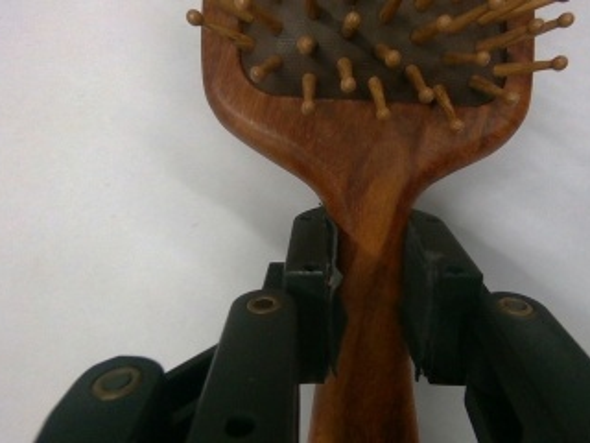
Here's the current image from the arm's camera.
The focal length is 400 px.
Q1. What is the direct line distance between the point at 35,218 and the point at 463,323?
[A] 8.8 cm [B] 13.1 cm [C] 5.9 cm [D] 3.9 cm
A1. [B]

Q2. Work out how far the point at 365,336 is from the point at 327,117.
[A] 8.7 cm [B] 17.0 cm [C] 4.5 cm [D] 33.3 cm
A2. [C]

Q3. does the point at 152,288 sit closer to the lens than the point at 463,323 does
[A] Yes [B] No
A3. [B]

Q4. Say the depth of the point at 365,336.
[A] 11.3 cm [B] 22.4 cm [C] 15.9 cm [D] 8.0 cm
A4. [D]

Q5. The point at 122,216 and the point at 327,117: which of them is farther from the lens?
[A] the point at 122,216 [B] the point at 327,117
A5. [A]

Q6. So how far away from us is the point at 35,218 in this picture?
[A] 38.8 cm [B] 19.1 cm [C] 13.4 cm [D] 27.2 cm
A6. [C]

